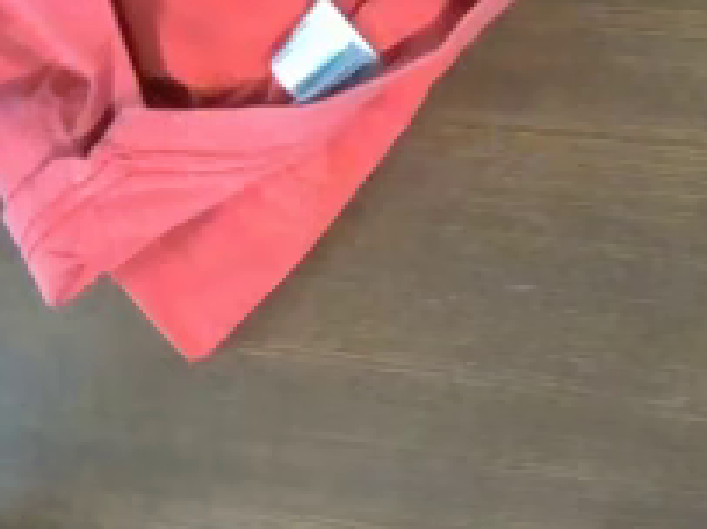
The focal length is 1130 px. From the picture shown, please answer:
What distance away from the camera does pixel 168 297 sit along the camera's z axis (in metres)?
0.462

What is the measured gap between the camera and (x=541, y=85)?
17.99 inches

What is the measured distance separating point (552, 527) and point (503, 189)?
13.5 centimetres

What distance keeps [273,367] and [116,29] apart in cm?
14.5

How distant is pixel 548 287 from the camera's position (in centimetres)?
44.4

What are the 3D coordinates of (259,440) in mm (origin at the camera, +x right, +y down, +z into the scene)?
(-36, 71, 475)

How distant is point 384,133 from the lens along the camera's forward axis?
1.446ft

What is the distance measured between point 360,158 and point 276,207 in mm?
37

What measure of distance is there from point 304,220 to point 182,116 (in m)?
0.060

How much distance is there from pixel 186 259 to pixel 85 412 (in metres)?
0.091

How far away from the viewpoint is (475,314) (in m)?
0.452

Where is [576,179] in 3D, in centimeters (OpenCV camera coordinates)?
(9.0, -3.4, 44.7)

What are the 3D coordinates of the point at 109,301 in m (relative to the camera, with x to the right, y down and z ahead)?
(-0.100, 0.015, 0.505)

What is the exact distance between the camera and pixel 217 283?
45.9 centimetres

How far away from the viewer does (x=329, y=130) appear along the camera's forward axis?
42.9 centimetres

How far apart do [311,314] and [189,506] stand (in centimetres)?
9.2

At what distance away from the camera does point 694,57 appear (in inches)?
17.23

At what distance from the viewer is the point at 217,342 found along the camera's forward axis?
472 mm
